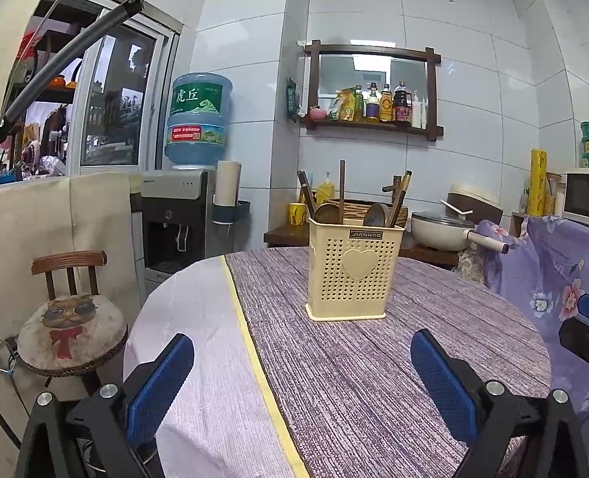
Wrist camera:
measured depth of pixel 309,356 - 12.3 inches
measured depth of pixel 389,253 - 15.6 inches
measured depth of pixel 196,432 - 7.1 inches
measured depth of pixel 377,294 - 16.3 inches
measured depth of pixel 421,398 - 9.1 inches
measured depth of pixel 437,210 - 51.5 inches
